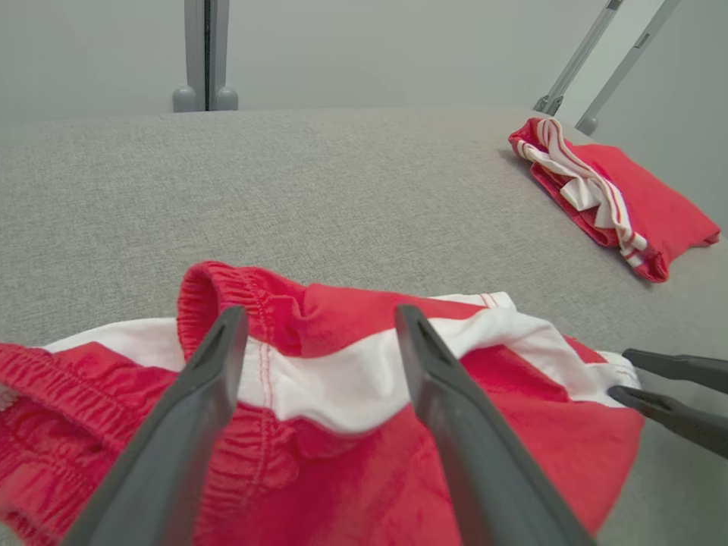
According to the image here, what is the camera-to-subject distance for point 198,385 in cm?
7.2

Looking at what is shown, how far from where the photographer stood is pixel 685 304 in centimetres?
33.3

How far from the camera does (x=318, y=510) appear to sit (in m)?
0.12

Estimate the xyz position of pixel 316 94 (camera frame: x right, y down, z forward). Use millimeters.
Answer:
(-100, -373, 781)

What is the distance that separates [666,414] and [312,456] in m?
0.20

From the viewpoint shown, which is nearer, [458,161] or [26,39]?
[458,161]

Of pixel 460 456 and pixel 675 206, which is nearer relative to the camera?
pixel 460 456

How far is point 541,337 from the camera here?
0.18 m

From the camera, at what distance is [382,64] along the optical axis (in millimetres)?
821

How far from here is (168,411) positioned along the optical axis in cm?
6.6

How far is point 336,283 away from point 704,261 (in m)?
0.41

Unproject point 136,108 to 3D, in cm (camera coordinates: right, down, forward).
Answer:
(-39.7, -28.9, 61.7)

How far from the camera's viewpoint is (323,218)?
10.38 inches

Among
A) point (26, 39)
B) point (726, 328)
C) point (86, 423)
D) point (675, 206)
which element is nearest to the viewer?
point (86, 423)

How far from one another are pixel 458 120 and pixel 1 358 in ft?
1.62

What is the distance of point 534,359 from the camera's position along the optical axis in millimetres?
185

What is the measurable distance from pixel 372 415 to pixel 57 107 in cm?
72.8

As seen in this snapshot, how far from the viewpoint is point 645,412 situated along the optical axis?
0.21m

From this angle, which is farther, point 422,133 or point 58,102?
point 58,102

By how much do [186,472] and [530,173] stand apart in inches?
16.84

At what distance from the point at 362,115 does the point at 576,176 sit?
22.4 cm

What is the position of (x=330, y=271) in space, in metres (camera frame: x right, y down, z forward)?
(-0.021, -0.001, 0.231)

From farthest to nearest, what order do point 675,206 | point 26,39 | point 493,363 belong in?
point 26,39
point 675,206
point 493,363
